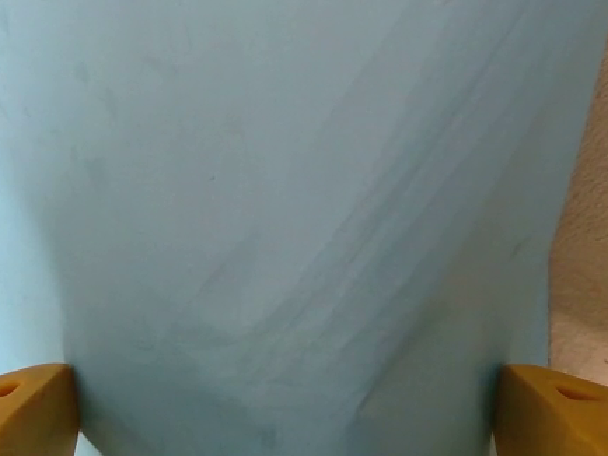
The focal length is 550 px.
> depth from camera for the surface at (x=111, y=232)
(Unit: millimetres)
That's 92 millimetres.
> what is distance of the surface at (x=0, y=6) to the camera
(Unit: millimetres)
Somewhere near 101 millimetres.
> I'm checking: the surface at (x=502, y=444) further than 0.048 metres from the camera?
Yep.
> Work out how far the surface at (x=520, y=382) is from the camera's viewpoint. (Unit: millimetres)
88 millimetres.
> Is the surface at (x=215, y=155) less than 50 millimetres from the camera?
Nope.
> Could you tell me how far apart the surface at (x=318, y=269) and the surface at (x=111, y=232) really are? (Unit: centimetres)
approx 3.6 centimetres
